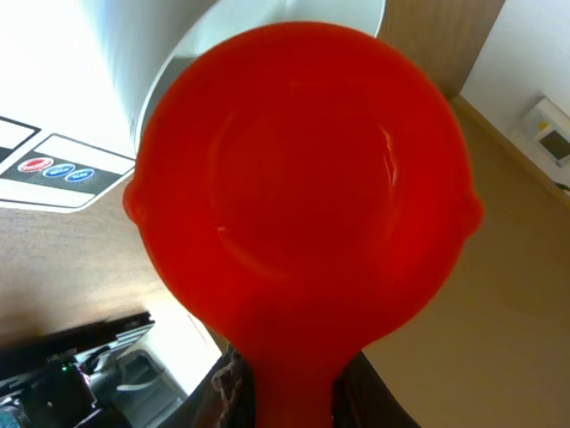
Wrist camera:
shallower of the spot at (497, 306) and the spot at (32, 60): the spot at (32, 60)
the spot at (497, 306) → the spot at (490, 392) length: 18.1cm
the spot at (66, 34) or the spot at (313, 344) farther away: the spot at (66, 34)
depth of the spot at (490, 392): 79.5cm
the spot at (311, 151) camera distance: 7.7cm
